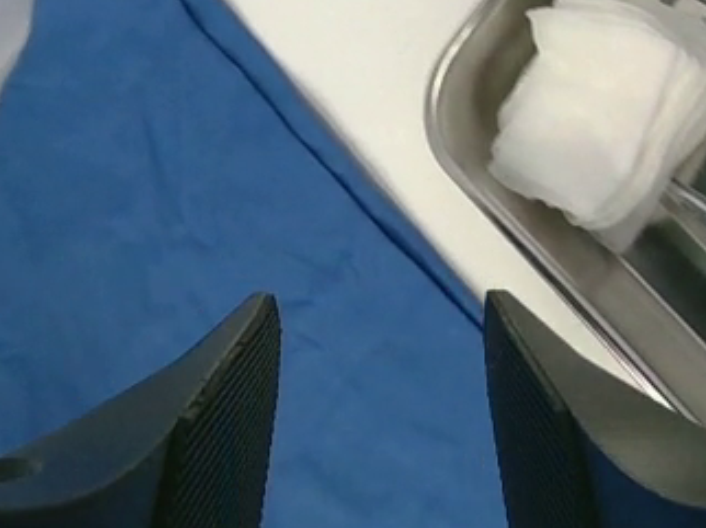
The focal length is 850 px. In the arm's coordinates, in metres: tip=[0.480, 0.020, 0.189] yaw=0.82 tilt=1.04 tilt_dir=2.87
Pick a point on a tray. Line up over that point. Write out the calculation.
Tray: at (496, 99)
Going straight down, the gripper lands at: (699, 266)
Error right in the picture: about -0.067 m
Error up in the picture: about 0.059 m
Picture right, in the arm's axes = (cos(yaw), sin(yaw)) = (cos(0.82), sin(0.82)) = (0.682, 0.731)
Picture up, in the arm's axes = (-sin(yaw), cos(yaw)) = (-0.731, 0.682)
Move = error right * picture right + error up * picture up = -0.067 * (0.682, 0.731) + 0.059 * (-0.731, 0.682) = (-0.089, -0.009) m
New position = tip + move = (0.480, 0.020) + (-0.089, -0.009) = (0.391, 0.011) m
Distance to move = sqrt((-0.089)^2 + (-0.009)^2) = 0.089 m
Already lined up (within 0.02 m)? 0.089 >= 0.02, so no
